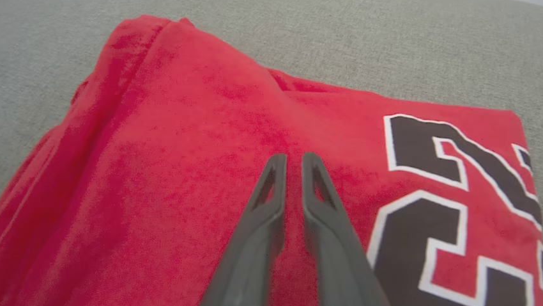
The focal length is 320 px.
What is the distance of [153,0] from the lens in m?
0.299

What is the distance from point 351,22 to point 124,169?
21.0 cm

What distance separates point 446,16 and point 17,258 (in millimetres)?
323

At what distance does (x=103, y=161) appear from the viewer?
5.55 inches

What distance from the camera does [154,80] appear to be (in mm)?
164

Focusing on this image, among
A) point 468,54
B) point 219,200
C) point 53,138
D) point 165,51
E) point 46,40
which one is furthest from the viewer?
point 46,40

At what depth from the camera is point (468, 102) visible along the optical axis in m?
0.185

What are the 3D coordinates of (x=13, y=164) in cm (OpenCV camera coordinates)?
(-15.2, 0.7, 19.7)

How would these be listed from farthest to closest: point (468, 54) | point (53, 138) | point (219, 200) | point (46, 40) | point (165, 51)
1. point (46, 40)
2. point (468, 54)
3. point (165, 51)
4. point (53, 138)
5. point (219, 200)

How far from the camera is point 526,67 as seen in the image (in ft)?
0.662

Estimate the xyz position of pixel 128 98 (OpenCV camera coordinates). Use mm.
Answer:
(-69, -26, 160)

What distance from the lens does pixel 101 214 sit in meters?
0.130

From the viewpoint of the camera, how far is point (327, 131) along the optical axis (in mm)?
134

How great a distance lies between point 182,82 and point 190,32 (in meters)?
0.037

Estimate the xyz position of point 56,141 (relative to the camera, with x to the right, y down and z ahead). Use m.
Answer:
(-0.093, -0.005, 0.144)

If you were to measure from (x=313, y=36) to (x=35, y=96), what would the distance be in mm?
202

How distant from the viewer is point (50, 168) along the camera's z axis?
5.46 inches

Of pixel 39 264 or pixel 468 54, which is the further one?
pixel 468 54

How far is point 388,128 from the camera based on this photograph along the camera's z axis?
0.134 metres

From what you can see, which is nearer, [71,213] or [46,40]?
[71,213]

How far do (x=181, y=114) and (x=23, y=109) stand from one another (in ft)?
0.475

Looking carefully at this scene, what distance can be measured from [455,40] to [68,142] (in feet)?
0.850

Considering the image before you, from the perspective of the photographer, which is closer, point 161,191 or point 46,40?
point 161,191
